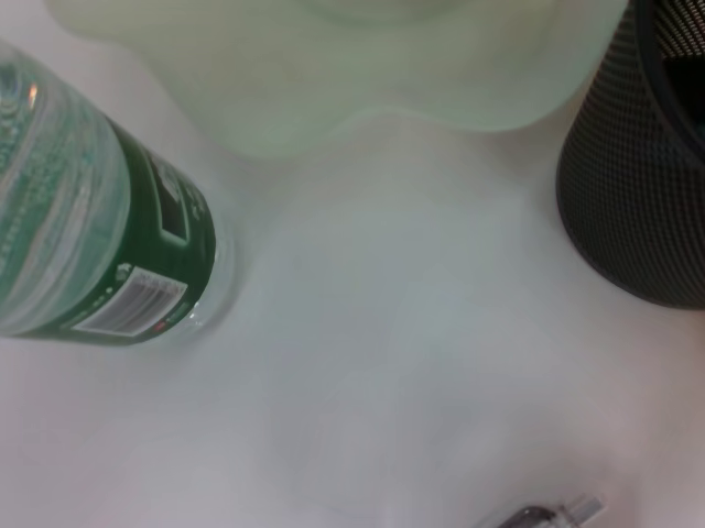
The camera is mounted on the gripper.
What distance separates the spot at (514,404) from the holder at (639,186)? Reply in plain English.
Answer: Around 8.8 centimetres, point to point.
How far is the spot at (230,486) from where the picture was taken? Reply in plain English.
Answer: That's 21.5 centimetres.
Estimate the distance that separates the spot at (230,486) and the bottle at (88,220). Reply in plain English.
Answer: Around 11.3 centimetres.
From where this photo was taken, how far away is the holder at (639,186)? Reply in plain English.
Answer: Estimated at 14.6 centimetres.
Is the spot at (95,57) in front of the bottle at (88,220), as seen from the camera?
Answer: no
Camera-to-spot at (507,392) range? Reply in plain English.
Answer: Its depth is about 20.9 centimetres.
